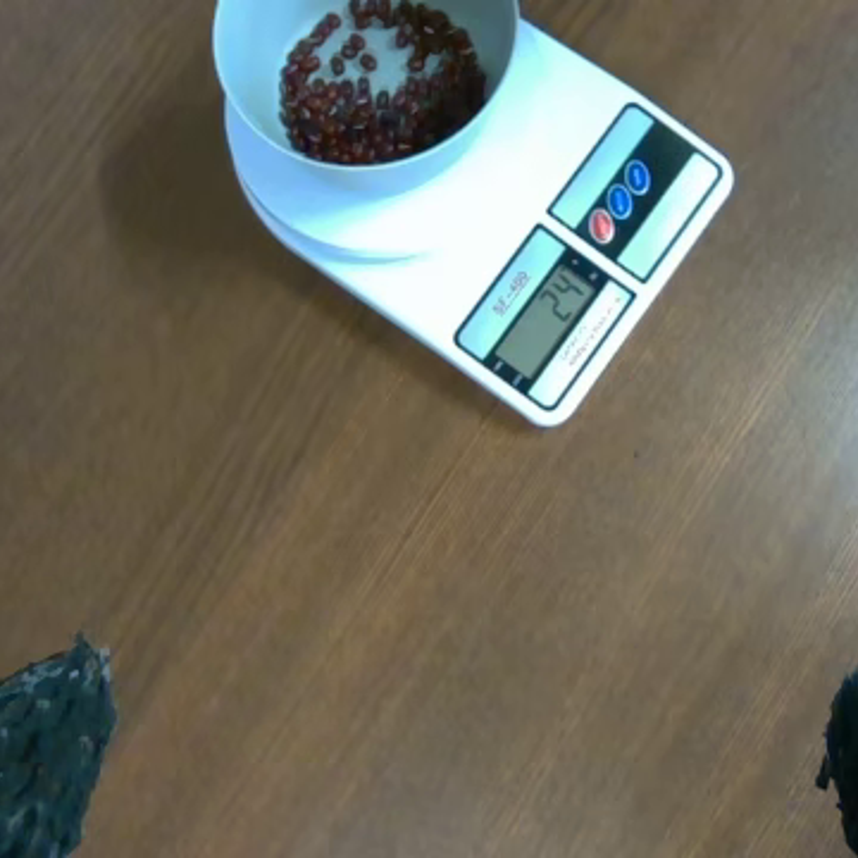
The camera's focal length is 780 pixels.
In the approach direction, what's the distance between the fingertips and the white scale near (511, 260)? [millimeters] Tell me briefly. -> About 276 millimetres, forward only.
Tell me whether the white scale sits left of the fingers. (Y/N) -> N
